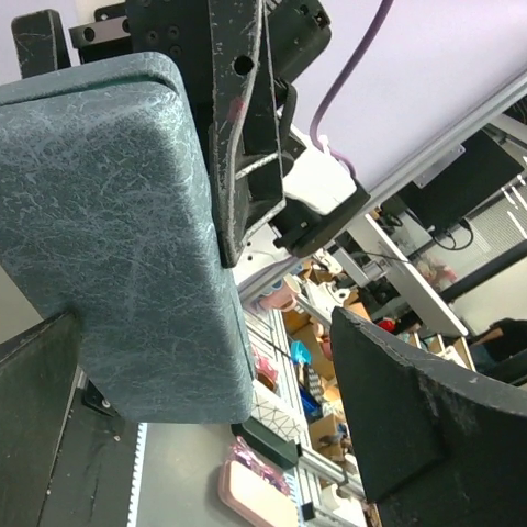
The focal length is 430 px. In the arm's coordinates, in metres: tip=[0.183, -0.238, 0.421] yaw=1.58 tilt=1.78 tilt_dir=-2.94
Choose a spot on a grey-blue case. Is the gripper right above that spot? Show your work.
Grey-blue case: pixel (74, 169)
Where the gripper would land: (202, 319)
Offset right in the picture ≈ -0.062 m
Offset up in the picture ≈ -0.012 m (measured parallel to the ground, though from here the point appears above the landing spot)
Picture right, in the arm's axes = (cos(yaw), sin(yaw)) = (cos(1.58), sin(1.58)) = (-0.009, 1.000)
Picture up, in the arm's axes = (-sin(yaw), cos(yaw)) = (-1.000, -0.009)
Move = offset right × picture right + offset up × picture up = -0.062 × (-0.009, 1.000) + (-0.012) × (-1.000, -0.009) = (0.013, -0.062) m
New position = tip + move = (0.183, -0.238) + (0.013, -0.062) = (0.196, -0.300) m
Length of the move = √(0.013² + (-0.062)²) = 0.063 m
Lined up (within 0.02 m)? 0.063 ≥ 0.02, so no
